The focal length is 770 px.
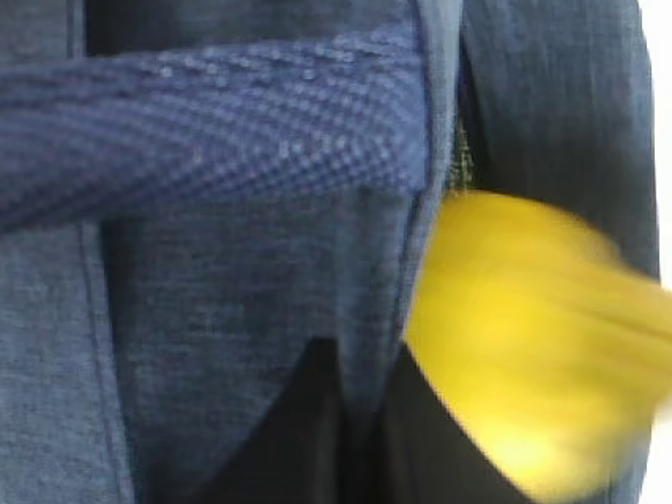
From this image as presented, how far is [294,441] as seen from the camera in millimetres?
87

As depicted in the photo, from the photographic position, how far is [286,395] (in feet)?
0.322

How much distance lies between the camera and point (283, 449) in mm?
85

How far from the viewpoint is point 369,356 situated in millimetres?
106

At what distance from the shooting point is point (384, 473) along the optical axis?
0.296 ft
